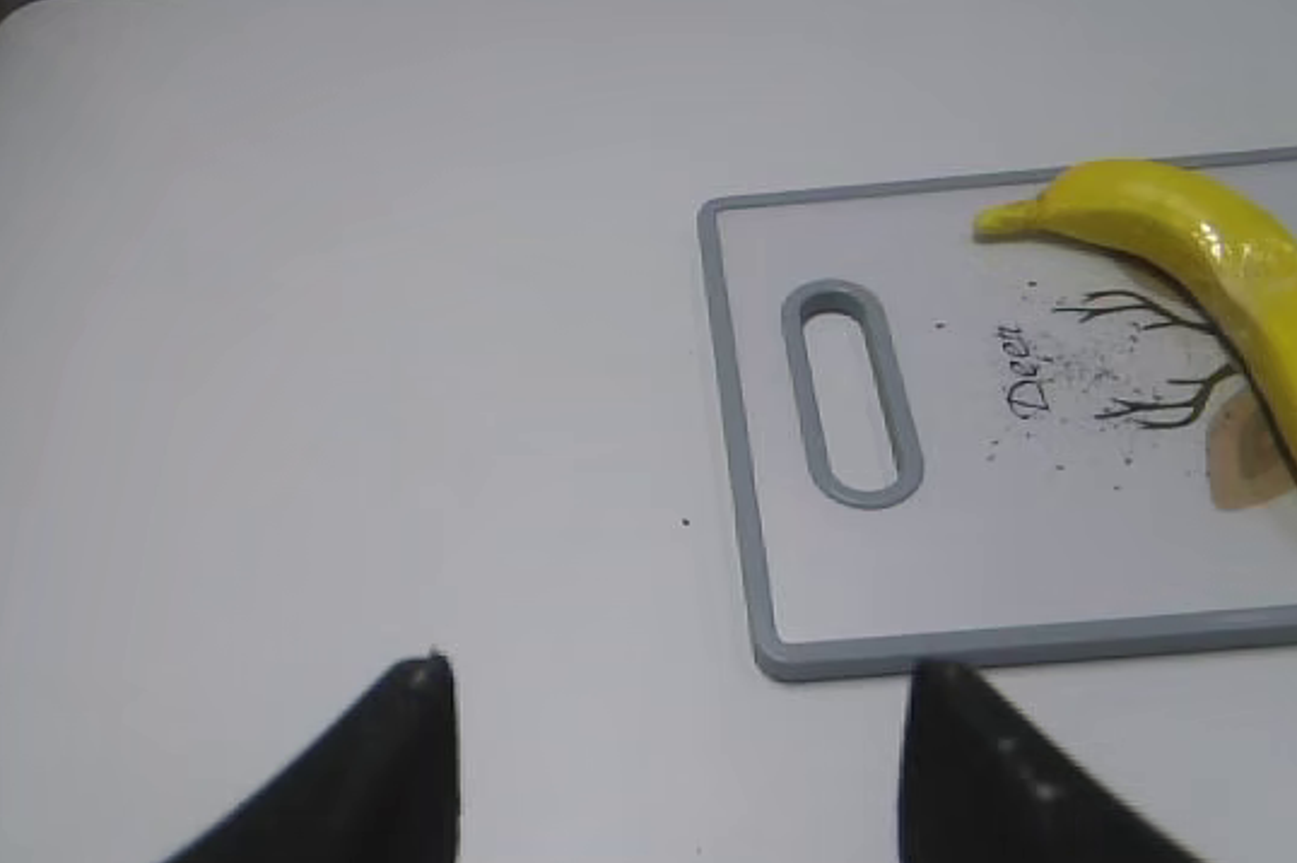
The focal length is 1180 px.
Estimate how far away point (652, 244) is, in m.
0.503
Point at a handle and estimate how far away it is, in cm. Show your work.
Pixel: (847, 300)
Edge pixels: (800, 407), (902, 381)
Span in pixels = √((902 − 800)² + (407 − 381)²) = 105 px
Actual span ≈ 3.9 cm
Distance = focal length × actual span / span in pixels = 1180 × 3.9 / 105 = 43.8 cm
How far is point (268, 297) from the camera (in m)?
0.495
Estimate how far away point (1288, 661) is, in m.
0.369
